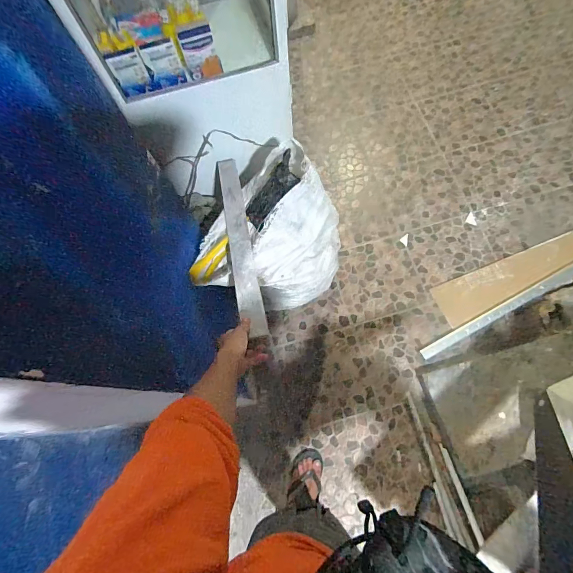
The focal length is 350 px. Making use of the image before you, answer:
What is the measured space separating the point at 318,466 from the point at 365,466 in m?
0.165

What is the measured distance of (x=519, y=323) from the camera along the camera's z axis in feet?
4.216

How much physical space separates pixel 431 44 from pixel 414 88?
0.307 meters

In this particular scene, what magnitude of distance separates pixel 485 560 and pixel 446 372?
23.73 inches

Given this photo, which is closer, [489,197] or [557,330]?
[557,330]

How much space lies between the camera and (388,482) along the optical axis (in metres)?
1.219

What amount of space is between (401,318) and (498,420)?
0.470 metres

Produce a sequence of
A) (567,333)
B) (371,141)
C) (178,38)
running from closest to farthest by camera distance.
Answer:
1. (178,38)
2. (567,333)
3. (371,141)

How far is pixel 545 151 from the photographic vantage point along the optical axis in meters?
1.479

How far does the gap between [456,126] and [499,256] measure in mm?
695

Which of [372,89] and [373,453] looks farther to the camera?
[372,89]

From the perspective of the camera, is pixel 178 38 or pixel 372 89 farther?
pixel 372 89

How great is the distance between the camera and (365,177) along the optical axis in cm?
165.5

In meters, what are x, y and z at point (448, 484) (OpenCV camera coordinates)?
(0.550, 0.671, 1.177)

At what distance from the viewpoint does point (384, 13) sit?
194.5 centimetres

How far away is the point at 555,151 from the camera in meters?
1.479

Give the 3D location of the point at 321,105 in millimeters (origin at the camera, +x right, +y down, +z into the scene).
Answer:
(182, -947, 1816)

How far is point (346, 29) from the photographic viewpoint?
1.952 metres

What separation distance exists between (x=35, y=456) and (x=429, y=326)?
1.247 meters

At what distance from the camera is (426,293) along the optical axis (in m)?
1.394

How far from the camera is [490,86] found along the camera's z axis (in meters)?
1.726

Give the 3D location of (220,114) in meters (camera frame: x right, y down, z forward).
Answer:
(-0.191, -0.499, 1.007)

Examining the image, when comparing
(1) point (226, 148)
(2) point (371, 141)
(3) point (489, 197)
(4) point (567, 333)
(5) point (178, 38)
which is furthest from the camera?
(2) point (371, 141)
